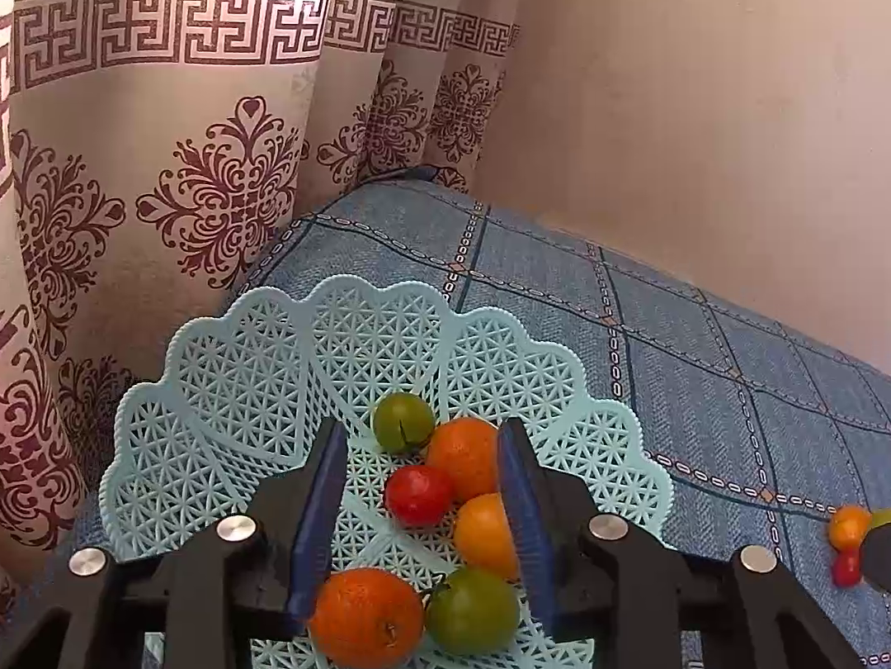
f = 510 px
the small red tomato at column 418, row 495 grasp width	2.9 cm
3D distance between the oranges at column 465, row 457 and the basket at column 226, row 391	10.6 cm
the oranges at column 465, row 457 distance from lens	20.9 cm
